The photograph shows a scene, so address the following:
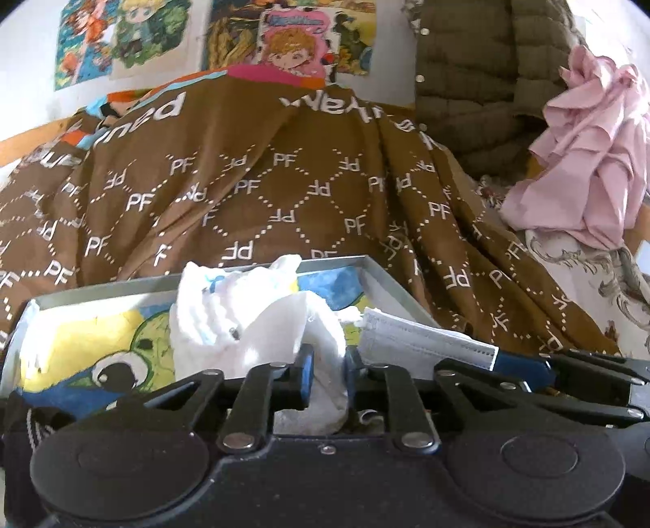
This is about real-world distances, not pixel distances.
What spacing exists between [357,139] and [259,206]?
213 millimetres

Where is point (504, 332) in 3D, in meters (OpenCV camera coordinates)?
(0.179, 0.053, 0.271)

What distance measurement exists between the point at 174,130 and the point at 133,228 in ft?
0.622

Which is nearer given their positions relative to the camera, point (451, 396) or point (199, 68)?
point (451, 396)

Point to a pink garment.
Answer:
(589, 163)

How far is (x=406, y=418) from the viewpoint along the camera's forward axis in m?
0.068

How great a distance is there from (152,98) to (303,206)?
41.3 cm

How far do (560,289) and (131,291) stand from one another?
461mm

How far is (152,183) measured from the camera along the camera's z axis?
0.328m

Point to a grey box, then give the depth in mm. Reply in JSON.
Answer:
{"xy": [244, 277], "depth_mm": 244}

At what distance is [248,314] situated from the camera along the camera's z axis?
0.725 ft

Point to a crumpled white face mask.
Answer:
[244,321]

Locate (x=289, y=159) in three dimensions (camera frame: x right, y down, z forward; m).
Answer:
(-0.058, -0.177, 0.416)

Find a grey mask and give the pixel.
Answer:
[419,345]

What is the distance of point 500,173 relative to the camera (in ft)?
1.806

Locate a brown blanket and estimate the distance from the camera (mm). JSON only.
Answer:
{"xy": [284, 195], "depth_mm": 389}

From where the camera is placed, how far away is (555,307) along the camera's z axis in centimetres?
26.6

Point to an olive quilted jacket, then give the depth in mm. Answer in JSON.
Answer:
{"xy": [479, 73], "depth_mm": 509}

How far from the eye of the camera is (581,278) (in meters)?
0.310

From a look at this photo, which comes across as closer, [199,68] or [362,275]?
[362,275]

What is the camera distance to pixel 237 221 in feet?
1.144

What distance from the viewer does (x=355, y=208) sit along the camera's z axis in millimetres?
412

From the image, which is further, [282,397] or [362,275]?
[362,275]
